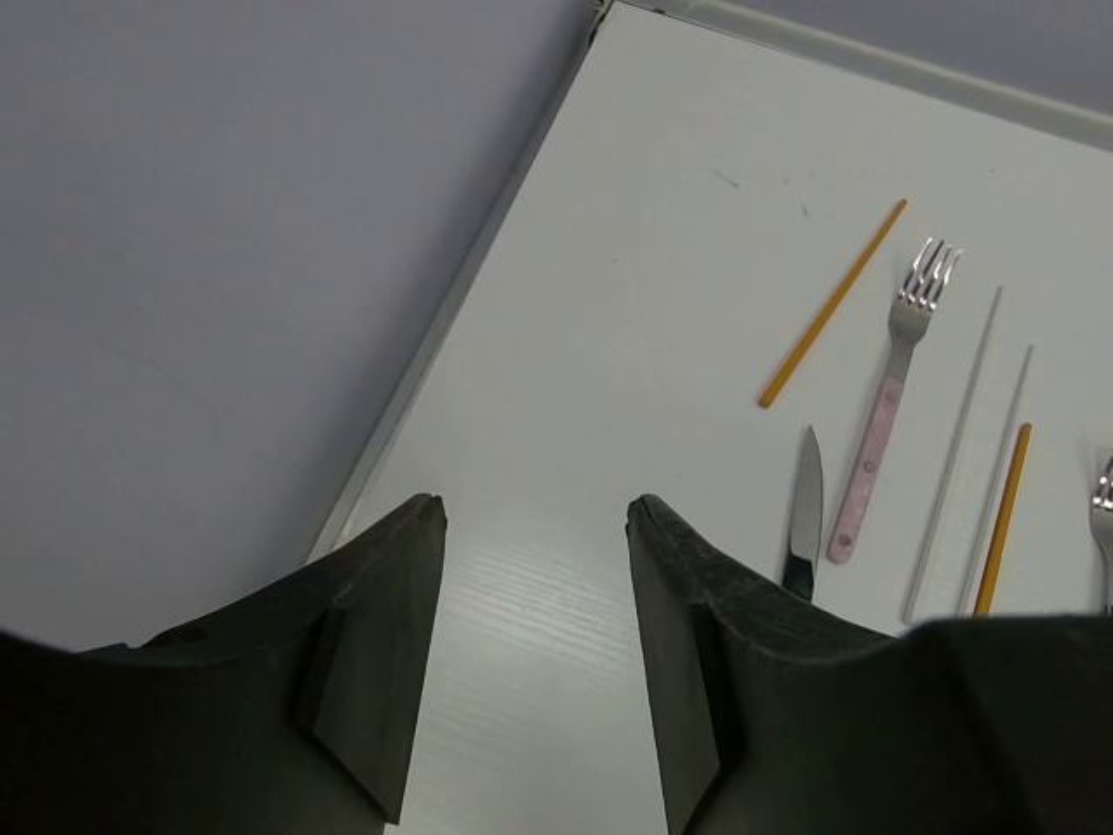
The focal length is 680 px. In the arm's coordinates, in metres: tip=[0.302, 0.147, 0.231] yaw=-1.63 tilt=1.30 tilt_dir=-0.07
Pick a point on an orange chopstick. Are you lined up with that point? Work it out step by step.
Orange chopstick: pixel (818, 326)
Going straight down, the gripper lands at: (539, 629)
Error right in the picture: about 0.171 m
Error up in the picture: about 0.178 m
Picture right, in the arm's axes = (cos(yaw), sin(yaw)) = (cos(-1.63), sin(-1.63)) = (-0.059, -0.998)
Picture up, in the arm's axes = (-sin(yaw), cos(yaw)) = (0.998, -0.059)
Move = error right * picture right + error up * picture up = 0.171 * (-0.059, -0.998) + 0.178 * (0.998, -0.059) = (0.168, -0.181) m
Target = tip + move = (0.302, 0.147) + (0.168, -0.181) = (0.470, -0.034) m
Distance to move = sqrt(0.168^2 + (-0.181)^2) = 0.247 m
Lined up (within 0.02 m)? 0.247 >= 0.02, so no
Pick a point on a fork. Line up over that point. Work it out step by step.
Fork: pixel (917, 300)
Going straight down, the gripper lands at: (539, 629)
Error right in the picture: about 0.237 m
Error up in the picture: about 0.197 m
Picture right, in the arm's axes = (cos(yaw), sin(yaw)) = (cos(-1.63), sin(-1.63)) = (-0.059, -0.998)
Picture up, in the arm's axes = (-sin(yaw), cos(yaw)) = (0.998, -0.059)
Move = error right * picture right + error up * picture up = 0.237 * (-0.059, -0.998) + 0.197 * (0.998, -0.059) = (0.183, -0.248) m
Target = tip + move = (0.302, 0.147) + (0.183, -0.248) = (0.485, -0.101) m
Distance to move = sqrt(0.183^2 + (-0.248)^2) = 0.308 m
Lined up already (within 0.02 m)? 0.308 >= 0.02, so no
